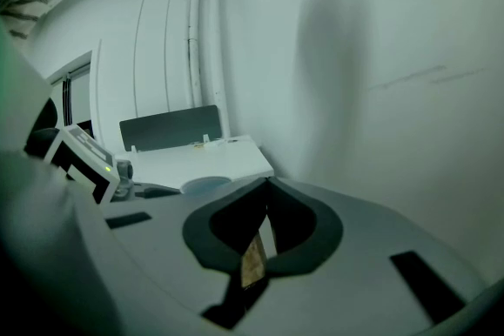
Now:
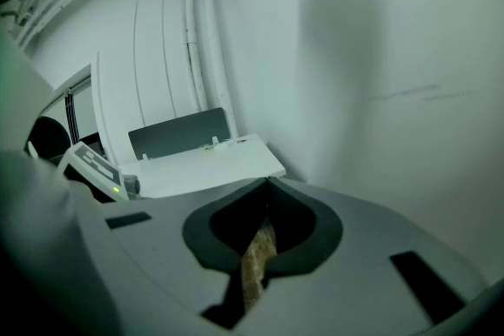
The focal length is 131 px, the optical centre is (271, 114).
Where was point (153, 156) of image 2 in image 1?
[142, 148]
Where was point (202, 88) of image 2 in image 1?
[198, 84]
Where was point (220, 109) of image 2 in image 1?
[214, 106]
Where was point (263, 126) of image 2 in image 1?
[257, 129]
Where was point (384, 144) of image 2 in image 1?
[382, 140]
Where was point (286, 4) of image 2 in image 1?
[286, 1]
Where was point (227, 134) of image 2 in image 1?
[219, 133]
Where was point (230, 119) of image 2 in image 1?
[223, 118]
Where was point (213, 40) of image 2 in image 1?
[214, 38]
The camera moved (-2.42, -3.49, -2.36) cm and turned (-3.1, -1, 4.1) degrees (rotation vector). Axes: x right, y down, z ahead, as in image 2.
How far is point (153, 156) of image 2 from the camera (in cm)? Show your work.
Match in image 1: (142, 148)
Lens distortion: too large to triangulate
Estimated depth ~ 77.3 cm
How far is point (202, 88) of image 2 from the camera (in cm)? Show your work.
Match in image 1: (198, 84)
Lens distortion: too large to triangulate
Estimated depth ~ 91.6 cm
